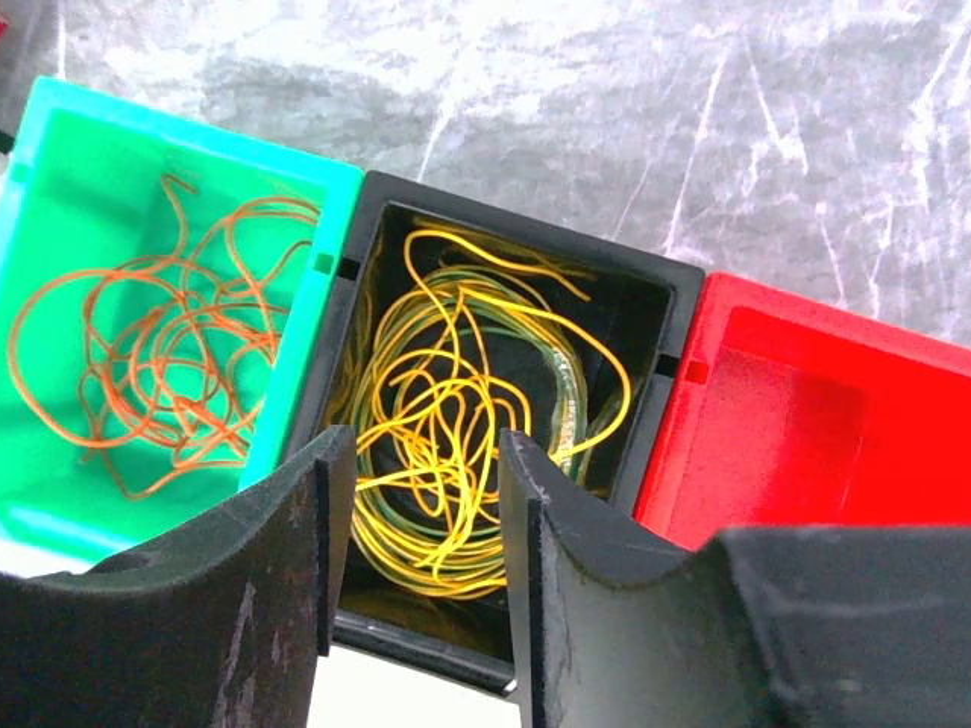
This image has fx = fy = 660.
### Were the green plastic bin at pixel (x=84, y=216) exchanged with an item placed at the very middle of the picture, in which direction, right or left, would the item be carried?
Left

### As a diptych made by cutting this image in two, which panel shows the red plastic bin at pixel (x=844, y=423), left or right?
Right

